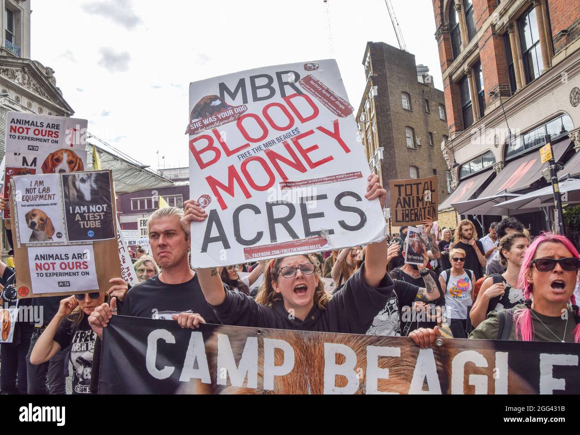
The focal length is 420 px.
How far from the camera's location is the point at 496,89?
668 inches

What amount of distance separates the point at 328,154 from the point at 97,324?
1773 millimetres

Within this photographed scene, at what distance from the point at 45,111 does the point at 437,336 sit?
23289 mm

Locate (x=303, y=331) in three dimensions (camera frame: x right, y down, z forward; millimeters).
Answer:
(75, 643, 2381)

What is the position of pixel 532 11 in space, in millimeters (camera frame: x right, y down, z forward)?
(8324, -7079, 14467)

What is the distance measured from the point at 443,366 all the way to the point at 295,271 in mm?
1000

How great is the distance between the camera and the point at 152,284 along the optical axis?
3.01m

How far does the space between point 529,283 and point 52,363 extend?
365cm

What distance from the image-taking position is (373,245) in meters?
2.44

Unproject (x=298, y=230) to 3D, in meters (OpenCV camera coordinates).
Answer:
(0.05, 0.07, 2.35)

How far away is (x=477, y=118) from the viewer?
63.4 feet

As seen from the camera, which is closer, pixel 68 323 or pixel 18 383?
pixel 68 323

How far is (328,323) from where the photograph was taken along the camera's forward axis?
102 inches

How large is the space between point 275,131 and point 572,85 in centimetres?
1328

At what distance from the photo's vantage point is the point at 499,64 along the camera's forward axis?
1671cm

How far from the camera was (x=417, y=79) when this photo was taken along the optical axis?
129 feet

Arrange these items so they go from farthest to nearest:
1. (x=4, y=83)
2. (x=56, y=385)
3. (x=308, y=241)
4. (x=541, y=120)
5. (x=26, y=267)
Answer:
(x=4, y=83) → (x=541, y=120) → (x=56, y=385) → (x=26, y=267) → (x=308, y=241)

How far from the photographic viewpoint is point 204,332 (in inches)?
98.2

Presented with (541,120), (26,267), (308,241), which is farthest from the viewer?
(541,120)

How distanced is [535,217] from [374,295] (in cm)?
1563

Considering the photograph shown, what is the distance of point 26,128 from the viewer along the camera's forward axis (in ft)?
12.3

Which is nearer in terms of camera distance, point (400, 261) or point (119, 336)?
point (119, 336)

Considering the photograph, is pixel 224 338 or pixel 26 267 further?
pixel 26 267
